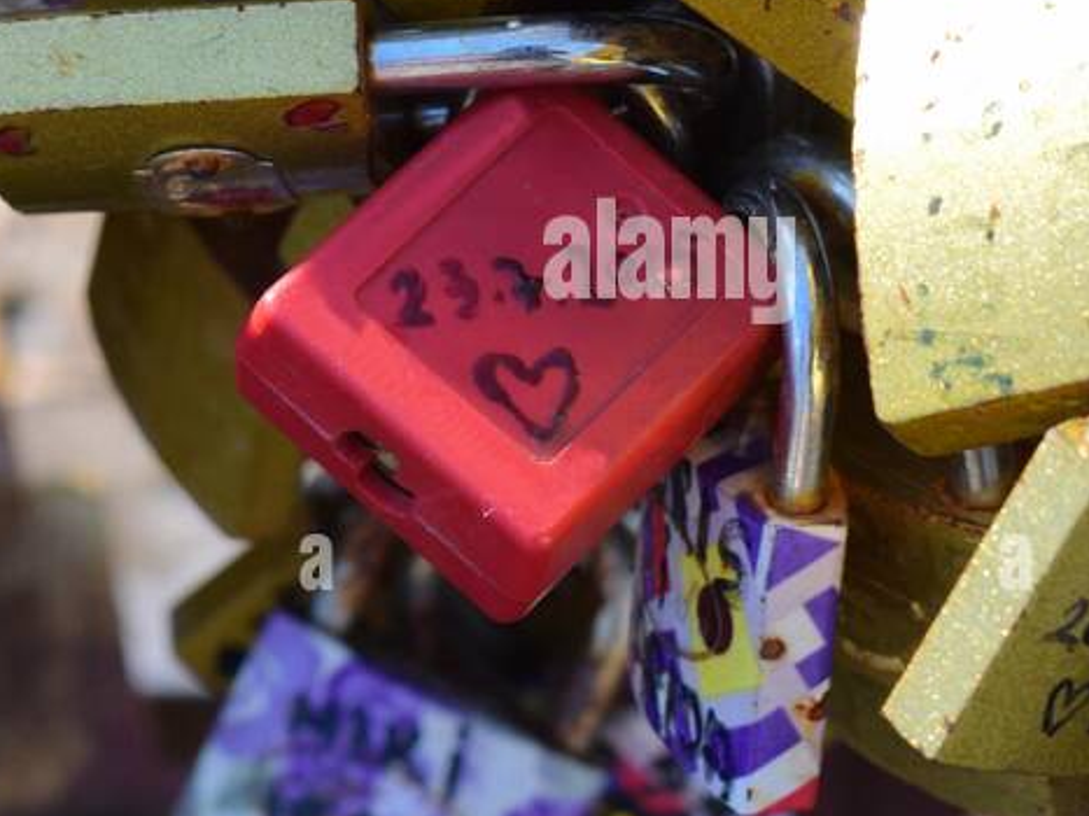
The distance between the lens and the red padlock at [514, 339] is five hundred twenty millimetres.
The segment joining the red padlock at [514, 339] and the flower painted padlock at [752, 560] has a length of thirty-seven millimetres.
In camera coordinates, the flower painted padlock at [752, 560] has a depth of five hundred twenty-five millimetres.
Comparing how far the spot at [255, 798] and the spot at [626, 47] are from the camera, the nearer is the spot at [626, 47].
